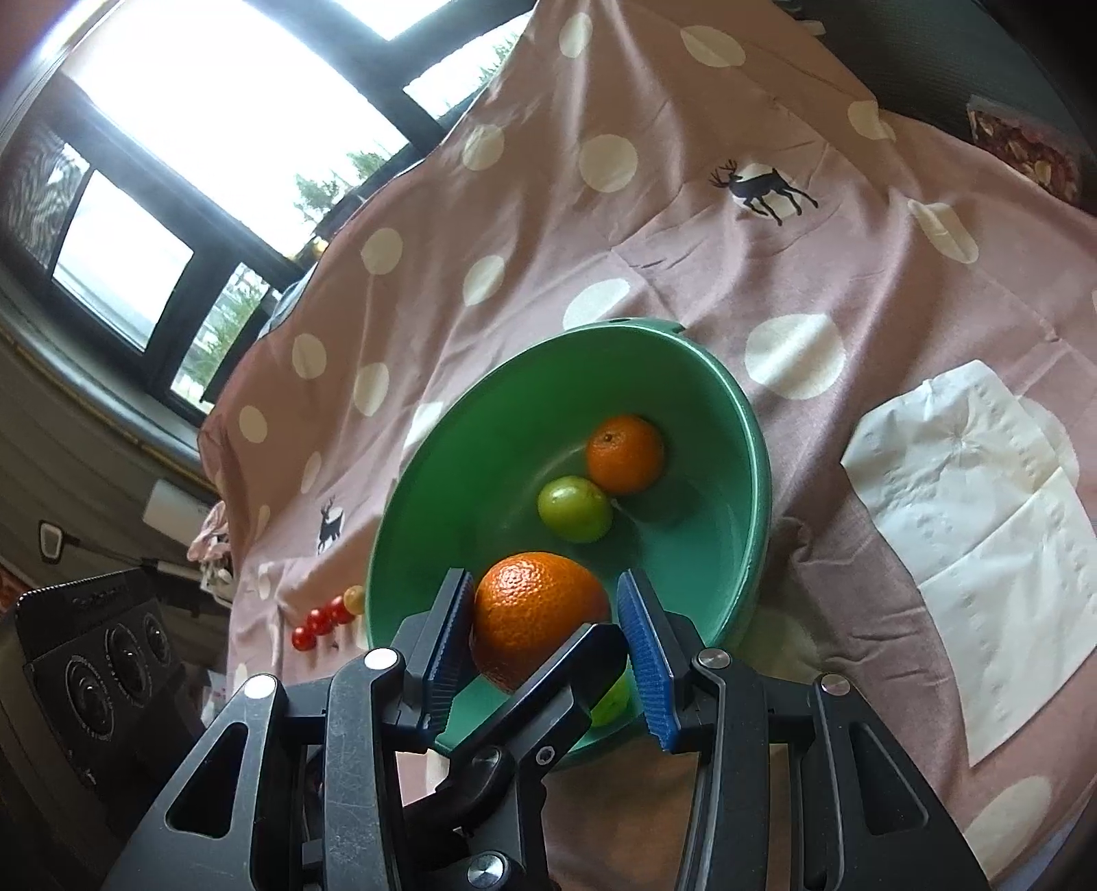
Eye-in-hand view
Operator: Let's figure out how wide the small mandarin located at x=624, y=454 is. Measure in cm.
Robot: 4.2cm
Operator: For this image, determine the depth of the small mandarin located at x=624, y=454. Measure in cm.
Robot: 21.3cm
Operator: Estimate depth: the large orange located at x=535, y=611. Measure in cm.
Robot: 10.7cm
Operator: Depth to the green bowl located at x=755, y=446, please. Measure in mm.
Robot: 120mm
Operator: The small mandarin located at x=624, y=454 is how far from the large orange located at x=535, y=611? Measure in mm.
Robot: 123mm
